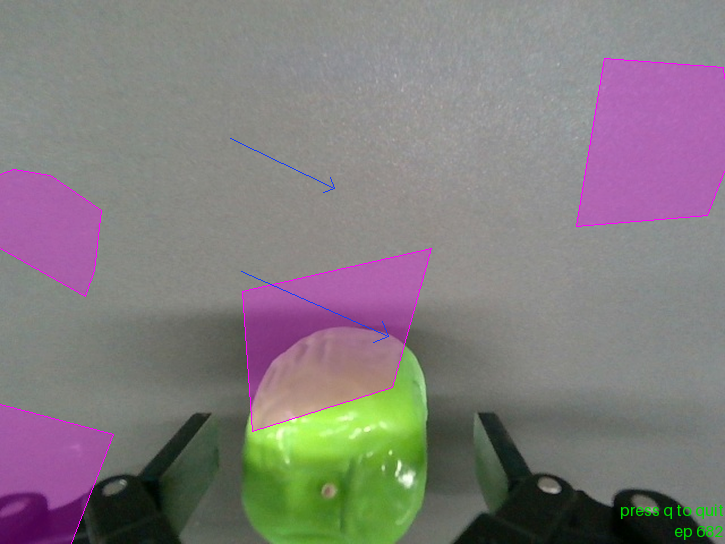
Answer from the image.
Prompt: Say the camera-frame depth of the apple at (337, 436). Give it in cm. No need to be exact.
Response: 12cm.

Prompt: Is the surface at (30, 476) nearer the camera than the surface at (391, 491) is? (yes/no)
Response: No.

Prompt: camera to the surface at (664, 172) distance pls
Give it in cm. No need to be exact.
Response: 17cm.

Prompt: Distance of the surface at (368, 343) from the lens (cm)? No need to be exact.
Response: 14cm.

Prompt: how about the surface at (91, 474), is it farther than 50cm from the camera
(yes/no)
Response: No.

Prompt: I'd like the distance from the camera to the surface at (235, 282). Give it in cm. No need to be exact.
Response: 18cm.

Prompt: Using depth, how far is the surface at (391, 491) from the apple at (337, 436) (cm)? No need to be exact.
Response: 2cm.

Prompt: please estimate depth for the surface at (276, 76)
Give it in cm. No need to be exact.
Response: 17cm.

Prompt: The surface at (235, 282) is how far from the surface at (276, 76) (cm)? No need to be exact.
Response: 8cm.

